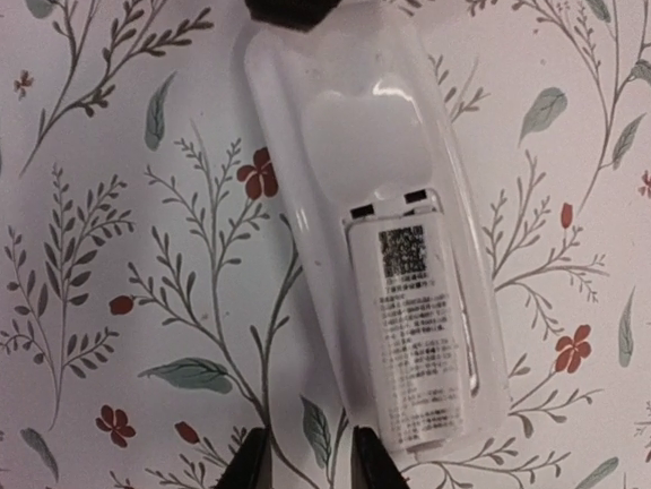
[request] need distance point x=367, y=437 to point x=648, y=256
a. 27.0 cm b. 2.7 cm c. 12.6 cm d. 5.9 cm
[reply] c
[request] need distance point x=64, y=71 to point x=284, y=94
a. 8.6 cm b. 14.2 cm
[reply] a
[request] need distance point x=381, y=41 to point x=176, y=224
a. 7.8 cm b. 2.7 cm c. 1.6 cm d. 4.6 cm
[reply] a
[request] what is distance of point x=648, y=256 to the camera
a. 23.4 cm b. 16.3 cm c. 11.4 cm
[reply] c
